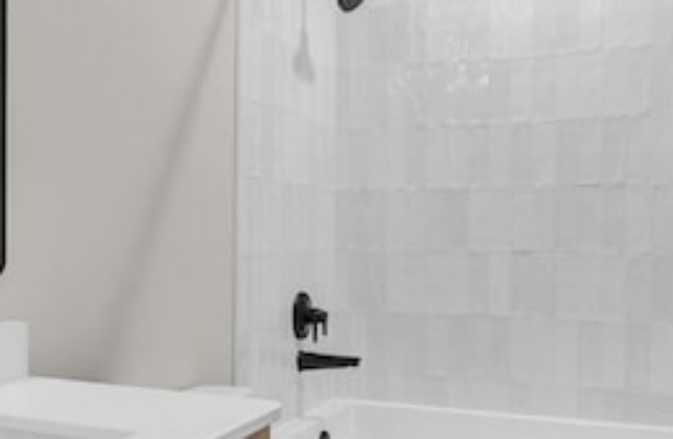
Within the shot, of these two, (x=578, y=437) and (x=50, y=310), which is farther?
(x=578, y=437)

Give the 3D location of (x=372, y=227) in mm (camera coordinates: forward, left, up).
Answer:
(3237, -133, -32)

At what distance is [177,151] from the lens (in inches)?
83.5

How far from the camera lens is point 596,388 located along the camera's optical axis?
2929mm

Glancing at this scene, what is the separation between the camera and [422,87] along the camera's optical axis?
125 inches

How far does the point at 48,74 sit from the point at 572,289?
77.9 inches

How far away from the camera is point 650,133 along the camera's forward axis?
289 cm

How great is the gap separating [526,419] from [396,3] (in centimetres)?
159

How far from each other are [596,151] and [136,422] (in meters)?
2.20

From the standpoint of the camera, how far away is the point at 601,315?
293cm

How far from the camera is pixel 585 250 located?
116 inches

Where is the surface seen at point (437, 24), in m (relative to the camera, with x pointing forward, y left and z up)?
(3.15, -0.37, 0.71)

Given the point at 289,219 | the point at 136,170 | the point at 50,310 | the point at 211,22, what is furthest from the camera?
the point at 289,219

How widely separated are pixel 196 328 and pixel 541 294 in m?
1.36

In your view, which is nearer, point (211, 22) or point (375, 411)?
point (211, 22)

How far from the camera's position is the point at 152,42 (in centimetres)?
202

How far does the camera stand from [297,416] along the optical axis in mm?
2777

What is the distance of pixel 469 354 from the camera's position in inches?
122

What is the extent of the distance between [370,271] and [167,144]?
1330mm

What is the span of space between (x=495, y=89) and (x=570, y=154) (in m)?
0.35

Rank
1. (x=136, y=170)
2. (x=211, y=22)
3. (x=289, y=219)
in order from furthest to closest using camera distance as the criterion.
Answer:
(x=289, y=219) → (x=211, y=22) → (x=136, y=170)

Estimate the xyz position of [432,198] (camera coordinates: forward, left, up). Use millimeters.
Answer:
(3152, -349, 75)
